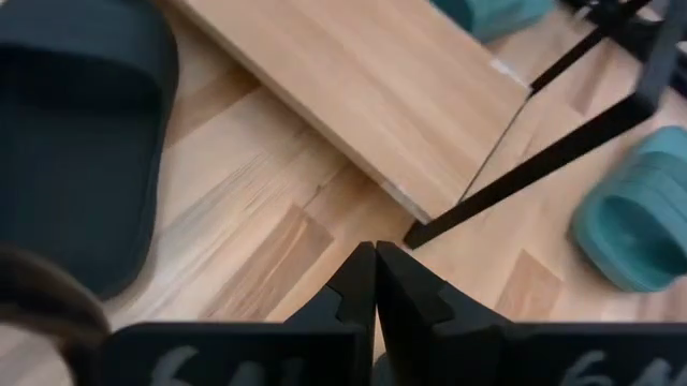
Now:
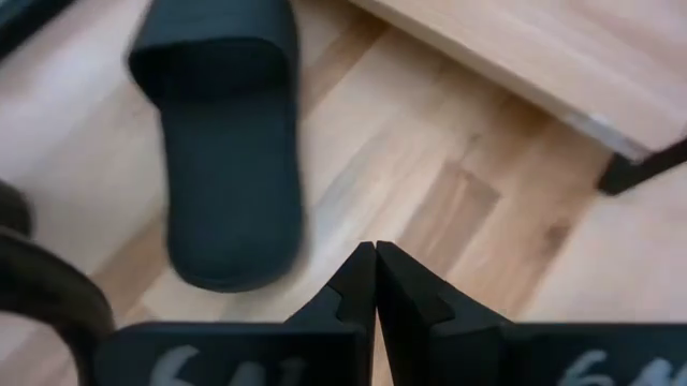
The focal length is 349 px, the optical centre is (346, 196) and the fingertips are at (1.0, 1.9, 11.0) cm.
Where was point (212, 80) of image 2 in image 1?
[72, 90]
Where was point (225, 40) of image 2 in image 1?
[98, 58]
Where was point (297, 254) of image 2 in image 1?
[138, 275]
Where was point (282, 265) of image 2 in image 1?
[118, 285]
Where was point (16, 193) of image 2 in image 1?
out of view
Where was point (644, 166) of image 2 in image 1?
[428, 229]
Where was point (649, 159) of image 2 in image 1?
[430, 224]
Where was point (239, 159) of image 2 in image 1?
[89, 173]
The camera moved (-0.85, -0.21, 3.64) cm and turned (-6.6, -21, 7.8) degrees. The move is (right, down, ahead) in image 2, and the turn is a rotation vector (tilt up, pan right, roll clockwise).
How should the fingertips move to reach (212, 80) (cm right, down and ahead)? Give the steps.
In image 1: (72, 90)
Lens distortion: small
Without the rotation = (72, 90) rotated by (6.6, 21, -7.8) degrees = (221, 94)
Disparity in y = 94 - 80 = 14 px
Pixels from centre = 94 - 196 = -102 px
Depth = (focal length × move down - pixels from centre × move ahead) / disparity = (349 × (-0.21) - (-102) × 3.64) / 14 = (-73.29 - (-371.28)) / 14 = 297.99 / 14 = 21.3 cm
Right of the camera = (x - centre x) × depth / focal length = (212 - 346) × 21.3 / 349 = -8.2 cm
Down from the camera = (y - centre y) × depth / focal length = (80 - 196) × 21.3 / 349 = -7.1 cm
From the fingertips = (right, down, depth) - fingertips = (-8.2, -7.1, 21.3) - (1.0, 1.9, 11.0) = (-9.2, -9.0, 10.3) cm
Between the fingers? no
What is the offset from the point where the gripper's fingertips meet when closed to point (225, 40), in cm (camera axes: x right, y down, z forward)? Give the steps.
In image 1: (98, 58)
Lens distortion: small
Without the rotation = (98, 58) rotated by (6.6, 21, -7.8) degrees = (234, 61)
Disparity in y = 61 - 40 = 21 px
Pixels from centre = 61 - 196 = -135 px
Depth = (focal length × move down - pixels from centre × move ahead) / disparity = (349 × (-0.21) - (-135) × 3.64) / 21 = (-73.29 - (-491.4)) / 21 = 418.11 / 21 = 19.9 cm
Right of the camera = (x - centre x) × depth / focal length = (225 - 346) × 19.9 / 349 = -6.9 cm
Down from the camera = (y - centre y) × depth / focal length = (40 - 196) × 19.9 / 349 = -8.9 cm
From the fingertips = (right, down, depth) - fingertips = (-6.9, -8.9, 19.9) - (1.0, 1.9, 11.0) = (-7.9, -10.8, 8.9) cm
Between the fingers? no
